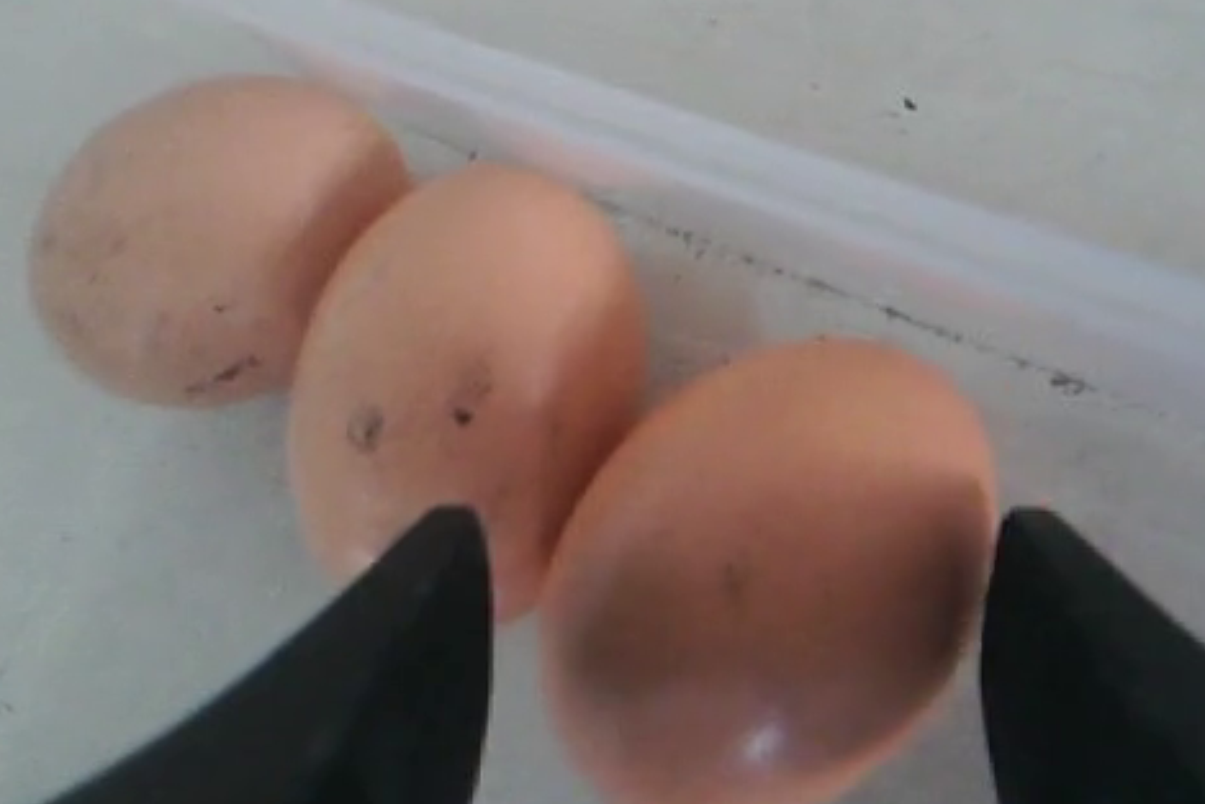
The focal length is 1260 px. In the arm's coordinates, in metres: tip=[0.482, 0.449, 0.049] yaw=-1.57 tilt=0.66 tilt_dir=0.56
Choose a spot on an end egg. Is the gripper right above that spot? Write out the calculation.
End egg: at (766, 584)
Going straight down, the gripper lands at: (742, 597)
Gap right in the image ≈ 0.005 m
Gap up in the image ≈ 0.002 m
Image right, in the arm's axes = (cos(yaw), sin(yaw)) = (cos(-1.57), sin(-1.57)) = (0.001, -1.000)
Image up, in the arm's axes = (-sin(yaw), cos(yaw)) = (1.000, 0.001)
Move = gap right * image right + gap up * image up = 0.005 * (0.001, -1.000) + 0.002 * (1.000, 0.001) = (0.002, -0.005) m
Target = tip + move = (0.482, 0.449) + (0.002, -0.005) = (0.484, 0.444) m
Length of the move = sqrt(0.002^2 + (-0.005)^2) = 0.005 m
Lined up (within 0.02 m)? 0.005 < 0.02, so yes
